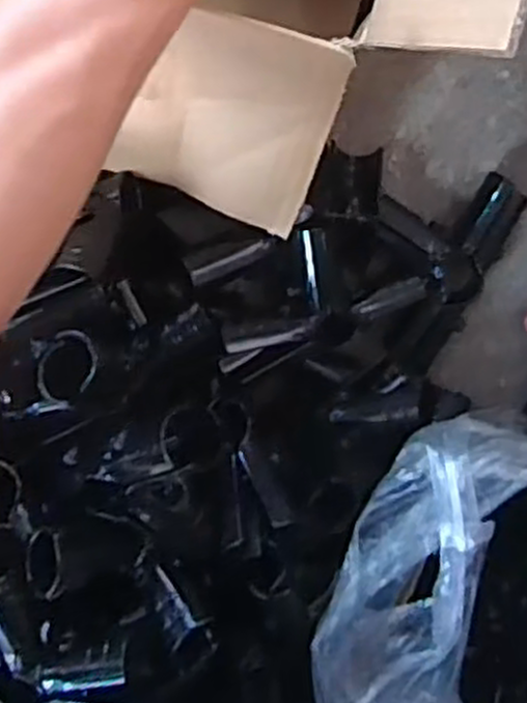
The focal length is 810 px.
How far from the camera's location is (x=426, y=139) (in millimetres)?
493

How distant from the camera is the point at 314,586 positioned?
0.489 meters

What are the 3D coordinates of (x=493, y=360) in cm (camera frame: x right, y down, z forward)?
(15.2, 0.2, 53.3)

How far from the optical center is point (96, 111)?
0.283 meters

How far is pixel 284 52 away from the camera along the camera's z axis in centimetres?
36.9

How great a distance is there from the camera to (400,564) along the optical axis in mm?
458

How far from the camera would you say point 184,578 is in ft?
1.563

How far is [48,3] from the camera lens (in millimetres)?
271

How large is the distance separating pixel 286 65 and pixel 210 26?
0.042 meters

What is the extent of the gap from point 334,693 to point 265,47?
1.078 ft

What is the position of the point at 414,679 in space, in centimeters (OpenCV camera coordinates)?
(8.0, 16.1, 45.6)

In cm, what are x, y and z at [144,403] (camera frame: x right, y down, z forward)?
(-6.5, 2.4, 47.5)

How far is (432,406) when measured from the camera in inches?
19.69

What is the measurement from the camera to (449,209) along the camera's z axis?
20.14 inches

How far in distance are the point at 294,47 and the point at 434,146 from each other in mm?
159
